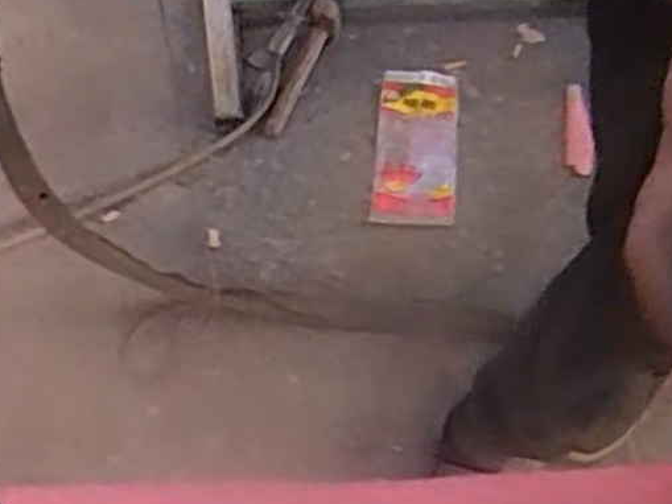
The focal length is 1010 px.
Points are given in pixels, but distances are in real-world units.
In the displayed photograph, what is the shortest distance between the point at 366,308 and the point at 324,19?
577mm

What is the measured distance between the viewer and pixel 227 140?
5.244ft

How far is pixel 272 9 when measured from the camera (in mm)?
1701

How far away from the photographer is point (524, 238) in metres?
1.48

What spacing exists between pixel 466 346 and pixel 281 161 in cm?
44.6

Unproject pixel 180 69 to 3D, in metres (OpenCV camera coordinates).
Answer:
(-0.268, -0.315, 1.734)

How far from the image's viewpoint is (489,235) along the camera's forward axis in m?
1.51

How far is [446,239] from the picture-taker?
1.51 metres

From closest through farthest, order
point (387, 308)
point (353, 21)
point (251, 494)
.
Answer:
point (251, 494) → point (387, 308) → point (353, 21)

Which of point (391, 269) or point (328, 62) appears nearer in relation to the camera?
point (391, 269)

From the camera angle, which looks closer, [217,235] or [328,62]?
[217,235]

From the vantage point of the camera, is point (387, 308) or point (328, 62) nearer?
point (387, 308)

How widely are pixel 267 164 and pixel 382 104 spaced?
23.3 cm

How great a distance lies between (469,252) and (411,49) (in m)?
0.46

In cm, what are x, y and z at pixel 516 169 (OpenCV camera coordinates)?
(29.2, -13.3, 162.7)

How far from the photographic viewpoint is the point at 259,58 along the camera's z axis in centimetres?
166.3

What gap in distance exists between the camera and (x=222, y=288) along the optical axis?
1.44 m

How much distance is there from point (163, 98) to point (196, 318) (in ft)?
1.49

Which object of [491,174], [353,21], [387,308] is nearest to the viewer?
[387,308]

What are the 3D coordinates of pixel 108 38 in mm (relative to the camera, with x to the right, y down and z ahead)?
(-398, -374, 1766)

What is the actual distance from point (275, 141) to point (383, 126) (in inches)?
7.43

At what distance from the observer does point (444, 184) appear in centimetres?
159.2

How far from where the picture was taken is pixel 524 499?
0.33 meters
